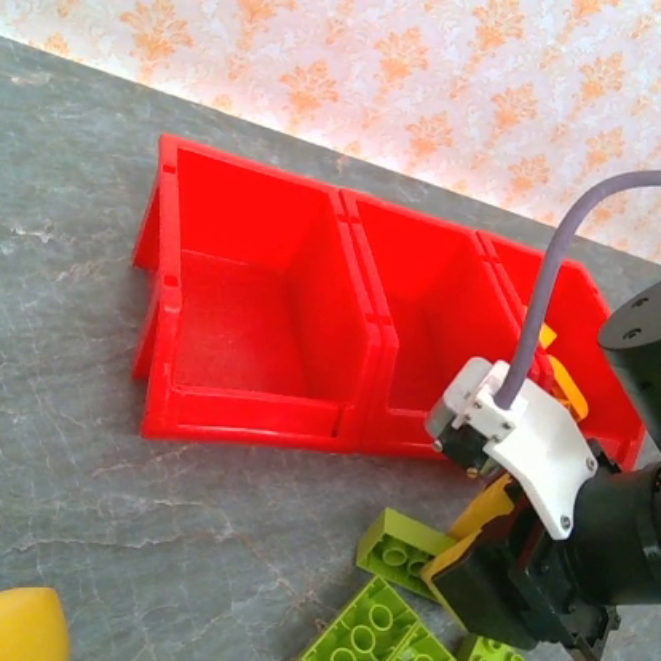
Tell me the gap between the fingertips and the glossy red plastic three-bin tray @ [240, 419]. Measure in cm. Return JSON.
=> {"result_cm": 24.2}
